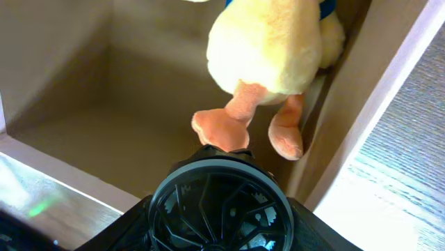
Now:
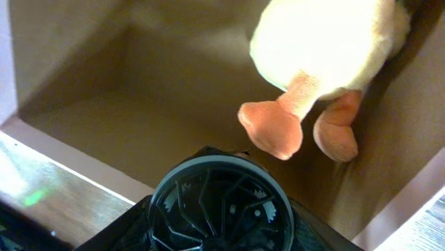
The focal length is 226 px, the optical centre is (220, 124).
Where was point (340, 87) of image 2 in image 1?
[277, 93]
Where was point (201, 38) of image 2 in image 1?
[172, 54]
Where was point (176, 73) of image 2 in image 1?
[154, 86]
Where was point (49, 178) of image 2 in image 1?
[49, 189]
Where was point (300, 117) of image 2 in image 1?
[244, 122]
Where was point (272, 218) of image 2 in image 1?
moved
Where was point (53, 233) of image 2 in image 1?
[55, 242]
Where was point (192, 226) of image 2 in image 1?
moved
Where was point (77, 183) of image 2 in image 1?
[74, 192]
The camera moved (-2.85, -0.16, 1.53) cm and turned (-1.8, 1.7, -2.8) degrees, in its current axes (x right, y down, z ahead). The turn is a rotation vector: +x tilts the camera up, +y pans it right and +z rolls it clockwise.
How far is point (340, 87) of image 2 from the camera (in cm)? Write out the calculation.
In image 1: (277, 93)
Lens distortion: small
With the camera's turn undone = (277, 93) rotated by (1.8, -1.7, 2.8) degrees = (272, 89)
Parallax in x = 272 - 340 = -68 px
Pixels from centre = 272 - 220 = 52 px
Depth = (focal length * move right - pixels from centre * move ahead) / parallax = (226 * (-2.85) - 52 * 1.53) / (-68) = (-644.1 - 79.56) / (-68) = -723.66 / (-68) = 10.6 cm
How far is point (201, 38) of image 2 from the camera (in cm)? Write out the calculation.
In image 1: (172, 54)
Lens distortion: small
With the camera's turn undone = (172, 54) rotated by (1.8, -1.7, 2.8) degrees = (168, 43)
Parallax in x = 168 - 201 = -33 px
Pixels from centre = 168 - 220 = -52 px
Depth = (focal length * move right - pixels from centre * move ahead) / parallax = (226 * (-2.85) - (-52) * 1.53) / (-33) = (-644.1 - (-79.56)) / (-33) = -564.54 / (-33) = 17.1 cm
